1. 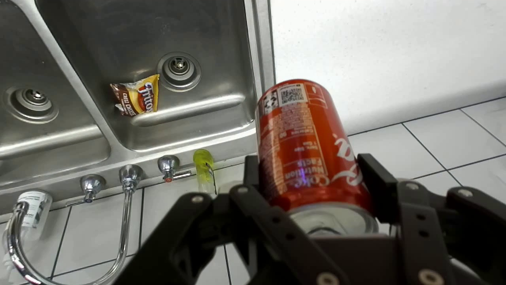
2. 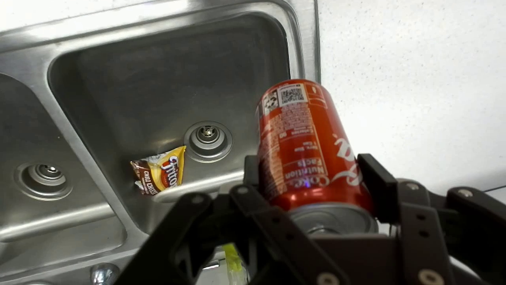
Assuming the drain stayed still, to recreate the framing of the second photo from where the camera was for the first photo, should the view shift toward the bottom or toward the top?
toward the top
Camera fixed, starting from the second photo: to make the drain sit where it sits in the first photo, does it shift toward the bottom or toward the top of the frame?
toward the top
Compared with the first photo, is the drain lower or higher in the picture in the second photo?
lower
